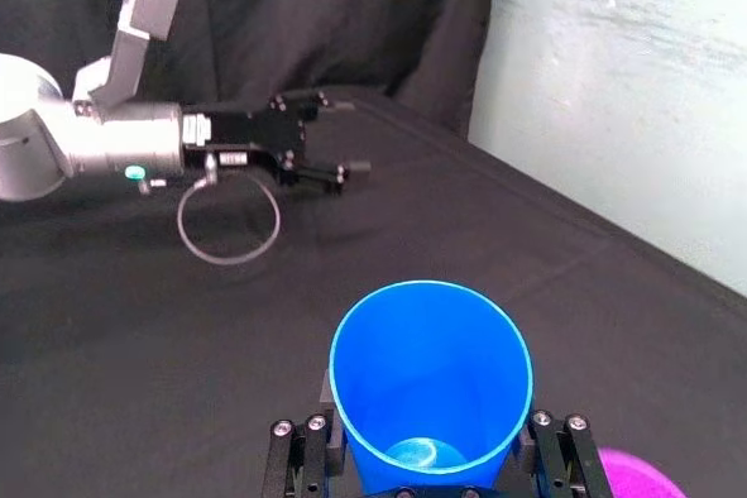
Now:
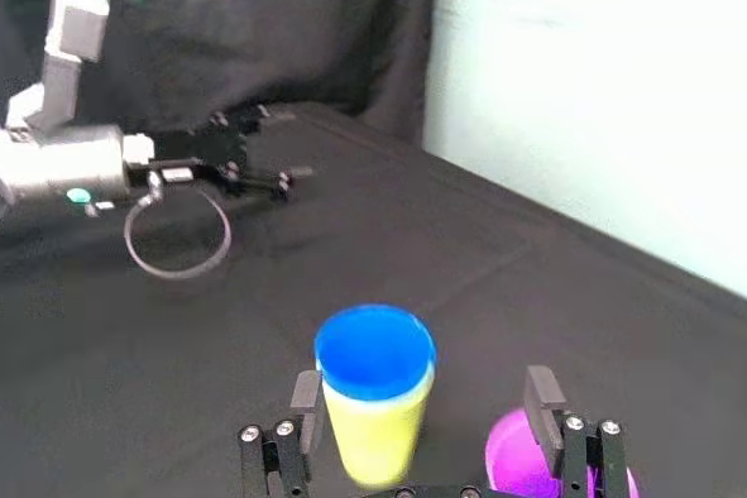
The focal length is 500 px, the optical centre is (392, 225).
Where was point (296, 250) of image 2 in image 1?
[343, 242]
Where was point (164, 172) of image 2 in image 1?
[221, 156]
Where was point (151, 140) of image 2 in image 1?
[209, 122]
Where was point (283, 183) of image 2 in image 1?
[340, 177]
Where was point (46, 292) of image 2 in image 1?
[94, 264]
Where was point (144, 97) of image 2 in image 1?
[196, 69]
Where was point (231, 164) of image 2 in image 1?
[289, 154]
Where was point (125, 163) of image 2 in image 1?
[182, 143]
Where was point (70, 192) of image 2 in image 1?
[127, 169]
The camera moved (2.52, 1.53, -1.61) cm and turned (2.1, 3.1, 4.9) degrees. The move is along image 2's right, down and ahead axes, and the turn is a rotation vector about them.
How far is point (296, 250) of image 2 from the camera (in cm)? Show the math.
Same point in image 1: (343, 242)
Lens distortion: small
Corrected for the turn = (343, 242) rotated by (-2.1, -3.1, -4.9) degrees = (318, 266)
Shift in x = 318 - 296 = 22 px
Pixels from centre = 318 - 392 = -74 px
Depth = (focal length * move right - pixels from centre * move ahead) / shift = (500 * 2.52 - (-74) * (-1.61)) / 22 = (1260 - 119.14) / 22 = 1140.86 / 22 = 51.9 cm
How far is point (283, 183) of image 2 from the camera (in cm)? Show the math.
Same point in image 1: (340, 177)
Lens distortion: small
Corrected for the turn = (340, 177) rotated by (-2.1, -3.1, -4.9) degrees = (310, 201)
Shift in x = 310 - 283 = 27 px
Pixels from centre = 310 - 392 = -82 px
Depth = (focal length * move right - pixels from centre * move ahead) / shift = (500 * 2.52 - (-82) * (-1.61)) / 27 = (1260 - 132.02) / 27 = 1127.98 / 27 = 41.8 cm
